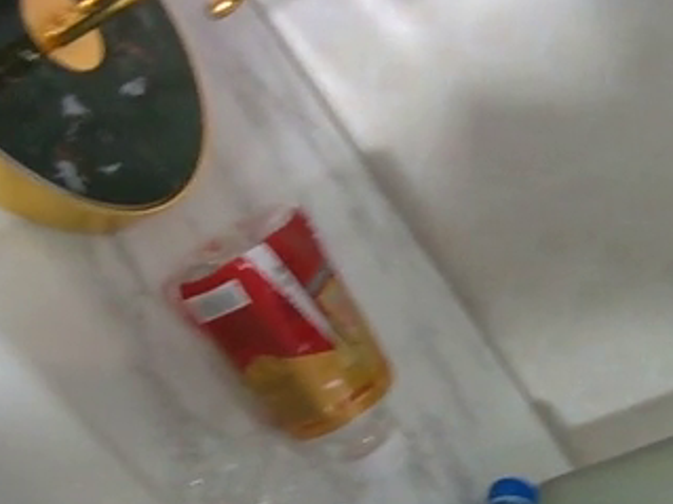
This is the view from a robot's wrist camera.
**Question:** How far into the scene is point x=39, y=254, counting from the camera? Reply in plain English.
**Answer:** Point x=39, y=254 sits 317 mm from the camera.

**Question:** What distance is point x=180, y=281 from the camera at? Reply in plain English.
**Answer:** Point x=180, y=281 is at a depth of 350 mm.

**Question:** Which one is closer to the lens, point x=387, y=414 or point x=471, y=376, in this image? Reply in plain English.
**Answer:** Comparing point x=387, y=414 and point x=471, y=376, the smaller distance from the camera belongs to point x=387, y=414.

